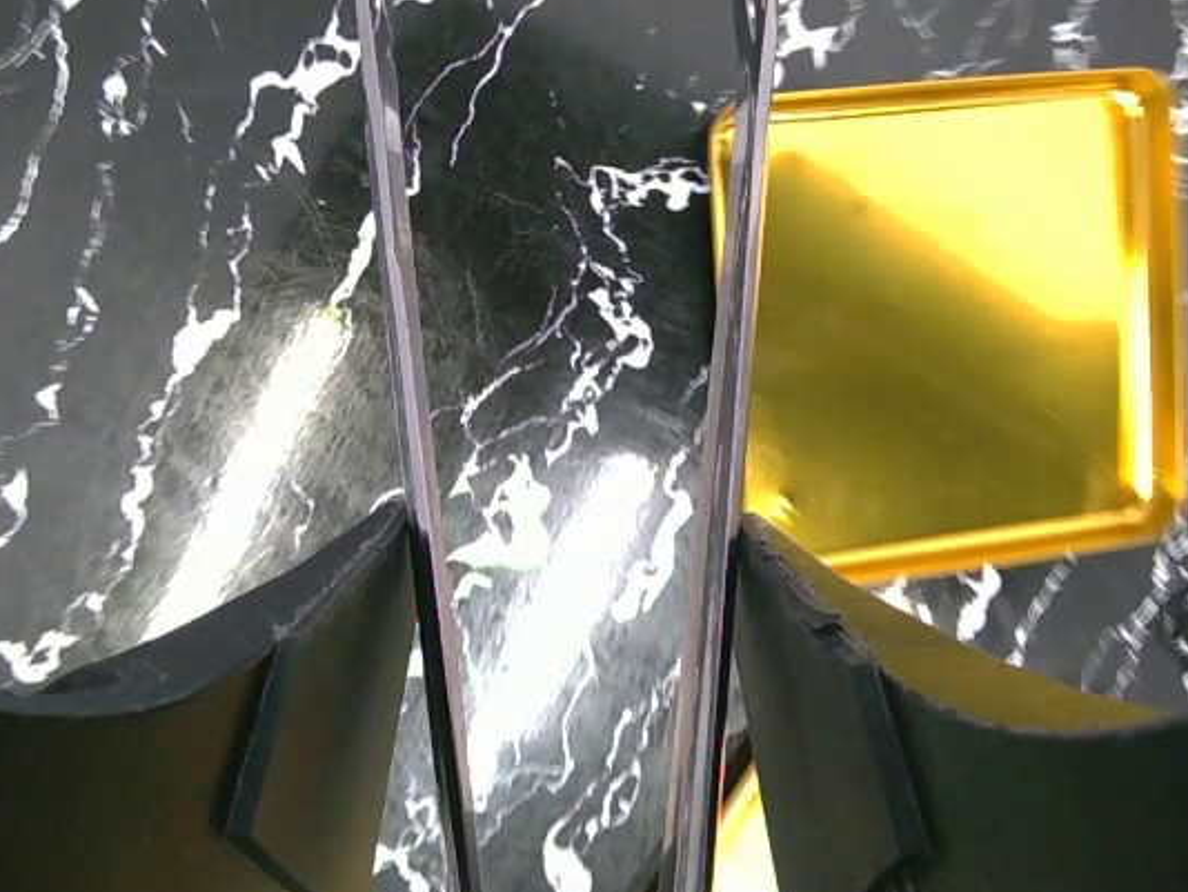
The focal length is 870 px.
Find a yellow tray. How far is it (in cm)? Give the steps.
Pixel: (971, 374)
Endpoints: (955, 80), (971, 567)
Size in the image = sqrt((971 - 955)**2 + (567 - 80)**2) = 487 px
Physical size ~ 18.0 cm
Distance from the camera = focal length * physical size / size in the image = 870 * 18.0 / 487 = 32.2 cm
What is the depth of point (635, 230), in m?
0.31
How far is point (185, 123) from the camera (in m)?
0.28
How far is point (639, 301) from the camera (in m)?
0.31
